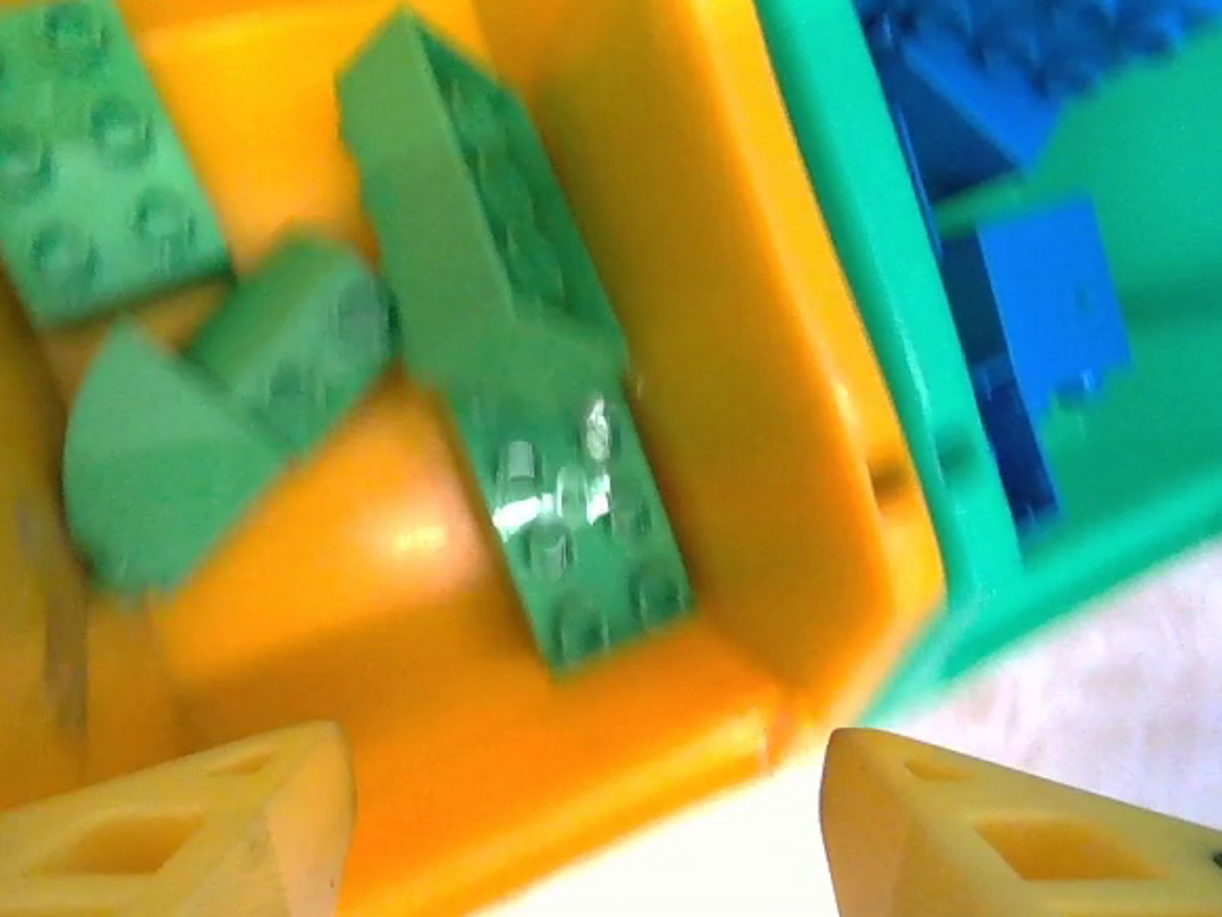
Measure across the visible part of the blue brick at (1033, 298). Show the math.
True size ≈ 3.7 cm
Endpoints: (1011, 220), (1061, 392)
Apparent size = √((1061 - 1011)² + (392 - 220)²) = 179 px
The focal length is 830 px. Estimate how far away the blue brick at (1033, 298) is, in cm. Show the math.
Depth = focal length · true size / apparent size = 830 · 3.7 / 179 = 17.2 cm
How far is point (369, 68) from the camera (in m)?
0.138
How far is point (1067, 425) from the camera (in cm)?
21.1
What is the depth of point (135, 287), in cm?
13.3
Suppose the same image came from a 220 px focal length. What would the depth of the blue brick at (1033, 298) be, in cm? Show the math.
Depth = focal length · true size / apparent size = 220 · 3.7 / 179 = 4.5 cm
